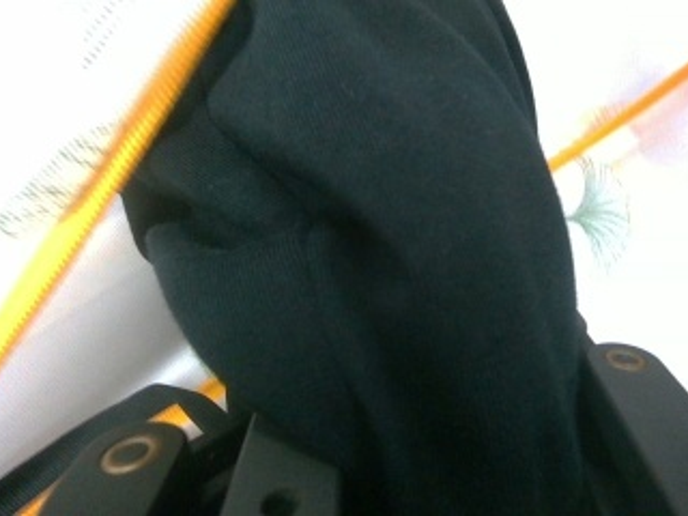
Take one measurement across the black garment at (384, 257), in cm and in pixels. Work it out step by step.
Real span ≈ 6.2 cm
Endpoints: (153, 264), (568, 252)
Apparent span = √((568 - 153)² + (264 - 252)²) = 415 px
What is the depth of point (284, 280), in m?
0.061
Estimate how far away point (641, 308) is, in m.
0.201
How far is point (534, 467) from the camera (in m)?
0.062
